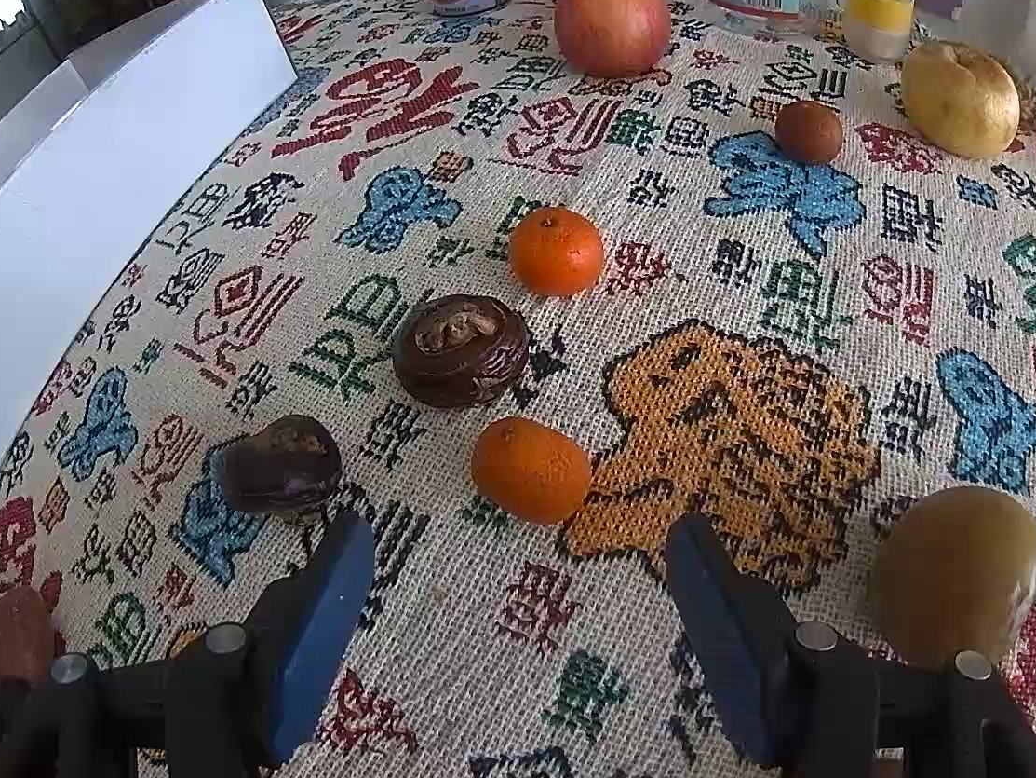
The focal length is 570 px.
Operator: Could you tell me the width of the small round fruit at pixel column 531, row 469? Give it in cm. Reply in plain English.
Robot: Around 3.2 cm across.
